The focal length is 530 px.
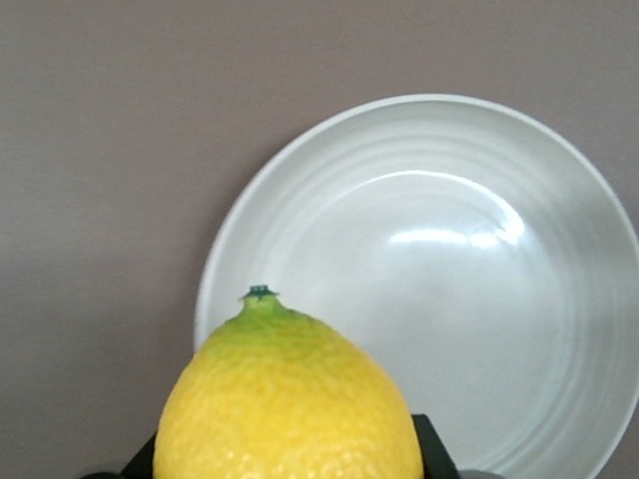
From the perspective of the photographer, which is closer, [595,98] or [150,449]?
[150,449]

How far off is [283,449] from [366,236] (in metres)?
0.139

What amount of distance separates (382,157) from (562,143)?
0.253 ft

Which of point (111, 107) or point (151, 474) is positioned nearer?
point (151, 474)

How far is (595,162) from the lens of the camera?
0.256 meters

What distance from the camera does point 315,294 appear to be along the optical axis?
23.1 centimetres

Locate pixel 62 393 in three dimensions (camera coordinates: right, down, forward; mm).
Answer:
(-109, 65, 227)

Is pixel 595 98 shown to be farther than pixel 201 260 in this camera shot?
Yes

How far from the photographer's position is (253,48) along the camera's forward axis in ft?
0.773

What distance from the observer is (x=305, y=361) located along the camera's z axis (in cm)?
11.7

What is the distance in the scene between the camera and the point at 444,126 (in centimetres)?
22.8

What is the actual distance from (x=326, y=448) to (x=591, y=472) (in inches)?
7.04

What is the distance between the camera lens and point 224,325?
132 millimetres

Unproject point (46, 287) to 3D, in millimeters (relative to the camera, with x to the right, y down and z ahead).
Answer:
(-115, 20, 226)

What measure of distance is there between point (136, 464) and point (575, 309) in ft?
0.659

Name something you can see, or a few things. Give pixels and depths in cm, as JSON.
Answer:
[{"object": "lemon", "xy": [292, 450], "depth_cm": 10.5}]

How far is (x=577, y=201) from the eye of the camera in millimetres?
233

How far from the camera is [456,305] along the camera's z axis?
23.9 cm
